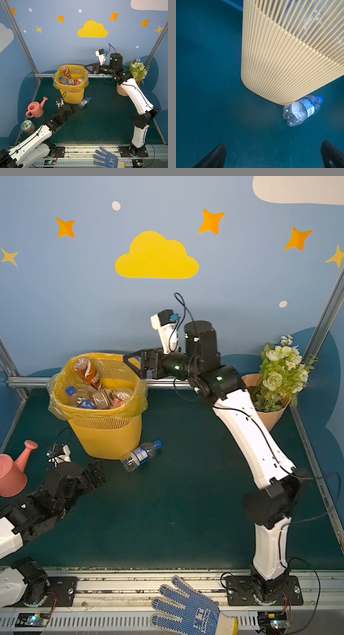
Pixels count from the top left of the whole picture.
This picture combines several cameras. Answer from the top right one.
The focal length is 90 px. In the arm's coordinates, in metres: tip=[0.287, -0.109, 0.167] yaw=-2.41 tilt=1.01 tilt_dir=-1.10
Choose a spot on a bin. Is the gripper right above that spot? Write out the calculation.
Bin: at (284, 65)
Spot straight below the gripper: (244, 147)
Gap right in the image ~ 0.029 m
Gap up in the image ~ 0.116 m
Image right, in the arm's axes = (cos(yaw), sin(yaw)) = (cos(-2.41), sin(-2.41)) = (-0.744, -0.668)
Image up, in the arm's axes = (-sin(yaw), cos(yaw)) = (0.668, -0.744)
Move = gap right * image right + gap up * image up = 0.029 * (-0.744, -0.668) + 0.116 * (0.668, -0.744) = (0.056, -0.106) m
Goal = tip + move = (0.287, -0.109) + (0.056, -0.106) = (0.343, -0.215) m
Length of the move = sqrt(0.056**2 + (-0.106)**2) = 0.120 m
Lined up (within 0.02 m)? 0.120 >= 0.02, so no
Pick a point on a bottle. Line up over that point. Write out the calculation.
Bottle: at (300, 110)
Spot straight below the gripper: (244, 147)
Gap right in the image ~ 0.123 m
Gap up in the image ~ 0.077 m
Image right, in the arm's axes = (cos(yaw), sin(yaw)) = (cos(-2.41), sin(-2.41)) = (-0.744, -0.668)
Image up, in the arm's axes = (-sin(yaw), cos(yaw)) = (0.668, -0.744)
Move = gap right * image right + gap up * image up = 0.123 * (-0.744, -0.668) + 0.077 * (0.668, -0.744) = (-0.040, -0.139) m
Goal = tip + move = (0.287, -0.109) + (-0.040, -0.139) = (0.247, -0.248) m
Length of the move = sqrt((-0.040)**2 + (-0.139)**2) = 0.145 m
Lined up to begin with (within 0.02 m)? 0.145 >= 0.02, so no
